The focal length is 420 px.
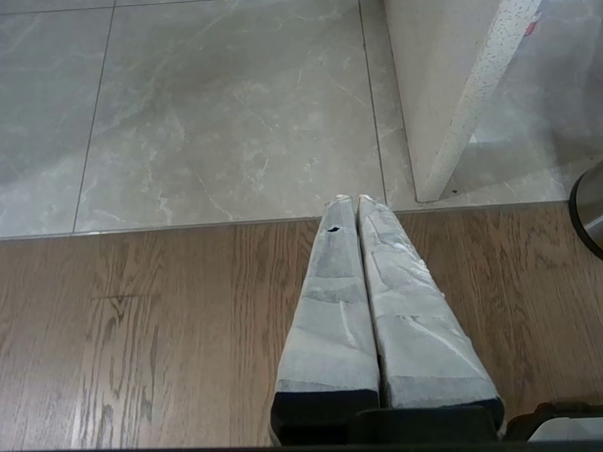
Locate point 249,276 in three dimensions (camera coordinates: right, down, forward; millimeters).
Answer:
(-94, 91, 763)

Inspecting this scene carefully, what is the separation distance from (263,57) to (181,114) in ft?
0.75

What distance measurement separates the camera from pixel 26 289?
0.78 meters

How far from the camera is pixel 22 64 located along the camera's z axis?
3.269 feet

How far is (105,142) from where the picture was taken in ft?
2.94

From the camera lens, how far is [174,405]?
2.234 ft

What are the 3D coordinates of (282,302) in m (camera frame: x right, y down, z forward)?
(-0.034, 0.136, 0.741)

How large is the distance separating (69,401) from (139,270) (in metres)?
0.24

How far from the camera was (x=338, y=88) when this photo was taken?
3.030ft

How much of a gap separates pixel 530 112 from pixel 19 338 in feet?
3.52

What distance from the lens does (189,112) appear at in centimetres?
91.9

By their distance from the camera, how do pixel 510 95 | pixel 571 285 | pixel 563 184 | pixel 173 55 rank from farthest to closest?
pixel 173 55 > pixel 510 95 > pixel 563 184 > pixel 571 285

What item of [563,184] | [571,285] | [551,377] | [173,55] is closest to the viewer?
[551,377]

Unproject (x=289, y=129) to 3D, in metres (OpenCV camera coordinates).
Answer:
(-0.024, -0.202, 0.887)

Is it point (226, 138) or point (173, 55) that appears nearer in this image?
point (226, 138)

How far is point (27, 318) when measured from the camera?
2.481 feet

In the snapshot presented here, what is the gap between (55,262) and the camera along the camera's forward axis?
0.79 metres

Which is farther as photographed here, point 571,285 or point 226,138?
point 226,138

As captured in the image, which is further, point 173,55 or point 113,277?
point 173,55

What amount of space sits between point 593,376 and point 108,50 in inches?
46.78

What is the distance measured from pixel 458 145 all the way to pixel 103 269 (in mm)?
650

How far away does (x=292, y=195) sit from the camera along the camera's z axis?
0.82 metres

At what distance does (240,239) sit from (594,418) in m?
0.59
